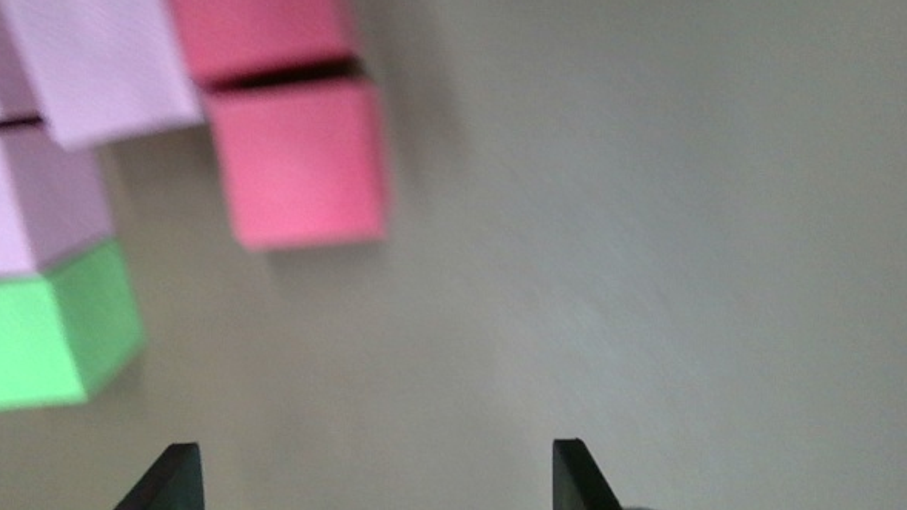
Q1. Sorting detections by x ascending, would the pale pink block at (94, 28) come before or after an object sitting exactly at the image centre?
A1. Before.

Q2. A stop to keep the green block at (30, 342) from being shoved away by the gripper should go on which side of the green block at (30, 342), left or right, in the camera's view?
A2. Left.

